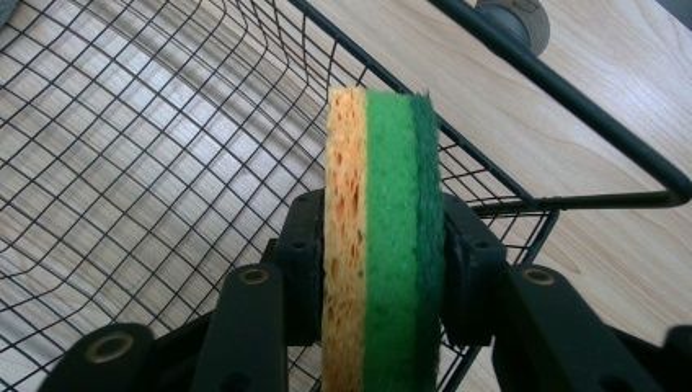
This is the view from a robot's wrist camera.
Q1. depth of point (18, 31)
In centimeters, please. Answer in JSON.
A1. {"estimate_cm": 16.3}

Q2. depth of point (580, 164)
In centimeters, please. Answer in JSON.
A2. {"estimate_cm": 20.5}

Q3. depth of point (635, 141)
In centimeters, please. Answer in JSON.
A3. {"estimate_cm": 6.4}

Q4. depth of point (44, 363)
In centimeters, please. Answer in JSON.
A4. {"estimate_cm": 14.9}

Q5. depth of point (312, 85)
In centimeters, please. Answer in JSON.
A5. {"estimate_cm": 18.3}

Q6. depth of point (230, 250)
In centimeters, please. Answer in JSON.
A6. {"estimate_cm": 16.6}

